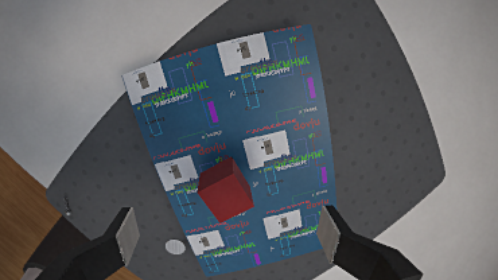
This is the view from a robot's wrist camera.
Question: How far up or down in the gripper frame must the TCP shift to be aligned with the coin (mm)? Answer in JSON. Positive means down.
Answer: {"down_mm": 97}

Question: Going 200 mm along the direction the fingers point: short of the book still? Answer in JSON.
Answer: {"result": false}

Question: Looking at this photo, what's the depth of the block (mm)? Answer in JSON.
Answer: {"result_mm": 185}

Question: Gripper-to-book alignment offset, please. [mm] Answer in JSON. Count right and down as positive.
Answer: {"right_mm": 18, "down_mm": -38}

